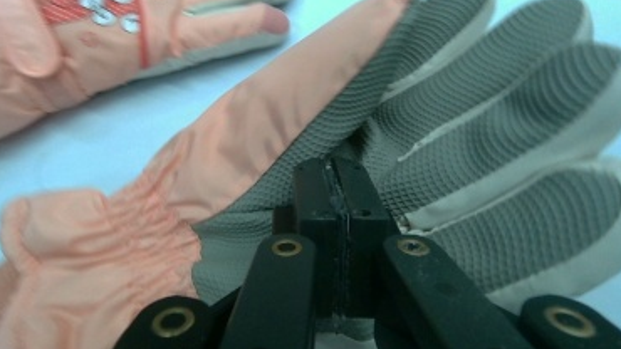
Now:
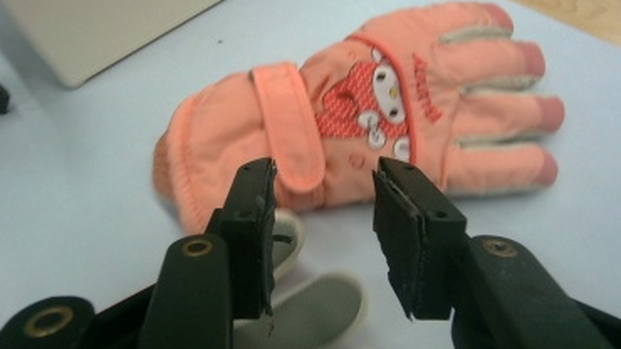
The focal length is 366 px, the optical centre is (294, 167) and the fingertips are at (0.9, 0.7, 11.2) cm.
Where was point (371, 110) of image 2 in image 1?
out of view
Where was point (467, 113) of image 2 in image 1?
out of view
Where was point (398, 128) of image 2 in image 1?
[125, 6]
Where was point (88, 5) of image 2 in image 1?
out of view
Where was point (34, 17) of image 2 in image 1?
out of view
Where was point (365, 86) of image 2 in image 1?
out of view
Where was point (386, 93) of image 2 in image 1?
out of view
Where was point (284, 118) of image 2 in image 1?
[8, 14]
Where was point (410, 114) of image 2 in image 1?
out of view
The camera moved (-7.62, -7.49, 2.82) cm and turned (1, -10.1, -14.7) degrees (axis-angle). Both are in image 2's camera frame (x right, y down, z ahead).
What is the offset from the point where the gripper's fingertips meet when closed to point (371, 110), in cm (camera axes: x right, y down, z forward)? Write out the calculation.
Same point in image 1: out of view, so can't triangulate
Estimated depth ≈ 16.4 cm
Right of the camera = (x - centre x) · depth / focal length = (371 - 294) · 16.4 / 366 = 3.5 cm
Down from the camera = (y - centre y) · depth / focal length = (110 - 167) · 16.4 / 366 = -2.6 cm
From the fingertips = (right, down, depth) - fingertips = (3.5, -2.6, 16.4) - (0.9, 0.7, 11.2) = (2.6, -3.3, 5.2) cm
Would the fingertips close on that exact spot? no
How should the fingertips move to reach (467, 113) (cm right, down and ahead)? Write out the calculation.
Same point in image 1: out of view, so can't triangulate
Estimated depth ≈ 17.5 cm
Right of the camera = (x - centre x) · depth / focal length = (467 - 294) · 17.5 / 366 = 8.3 cm
Down from the camera = (y - centre y) · depth / focal length = (113 - 167) · 17.5 / 366 = -2.6 cm
From the fingertips = (right, down, depth) - fingertips = (8.3, -2.6, 17.5) - (0.9, 0.7, 11.2) = (7.4, -3.3, 6.3) cm
Would the fingertips close on that exact spot? no
